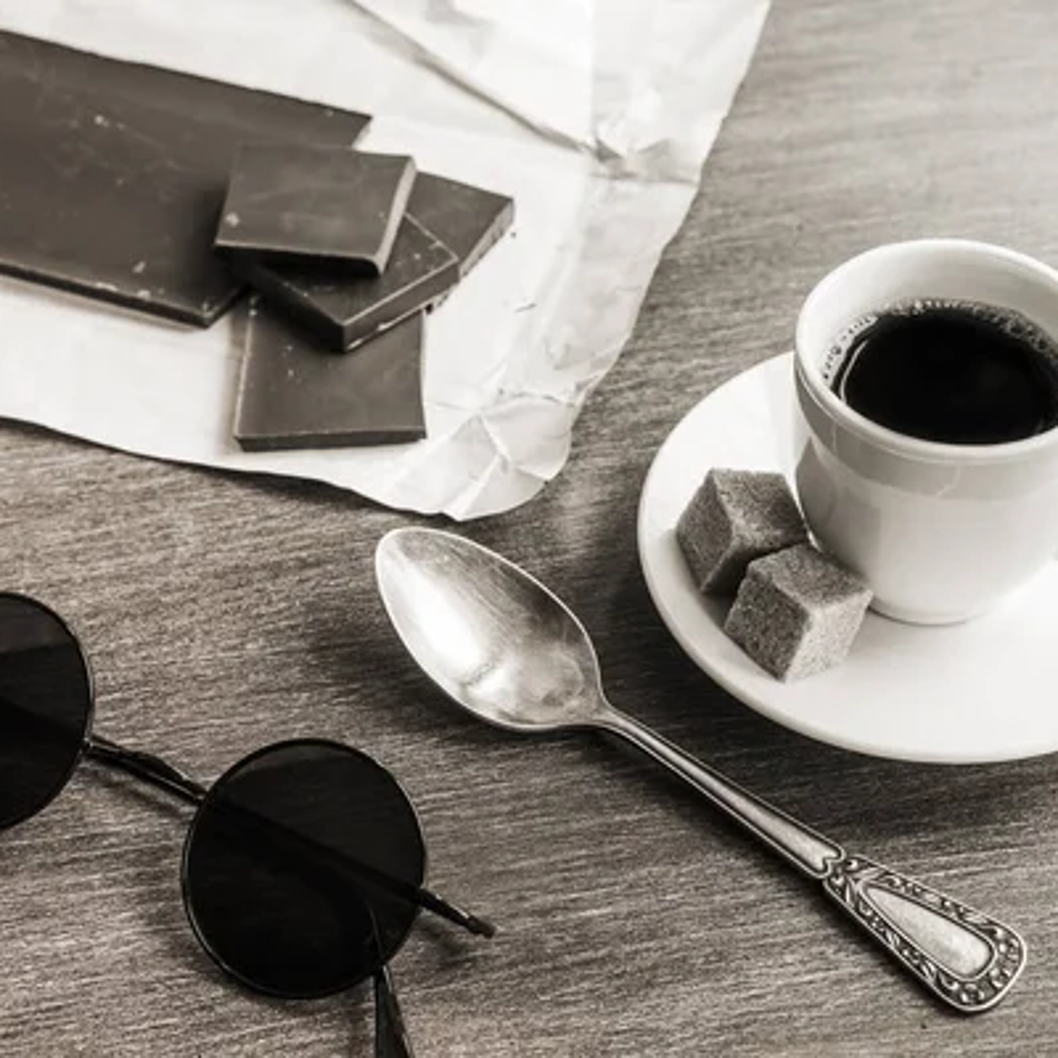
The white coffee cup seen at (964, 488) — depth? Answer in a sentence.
The white coffee cup seen at (964, 488) lies at roughly 17.3 in from the camera.
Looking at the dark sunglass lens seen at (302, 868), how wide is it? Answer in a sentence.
The breadth of the dark sunglass lens seen at (302, 868) is about 1.7 in.
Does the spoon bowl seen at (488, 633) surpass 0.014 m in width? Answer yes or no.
Yes
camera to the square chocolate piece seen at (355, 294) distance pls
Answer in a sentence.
Relative to the camera, the square chocolate piece seen at (355, 294) sits at a depth of 21.1 in.
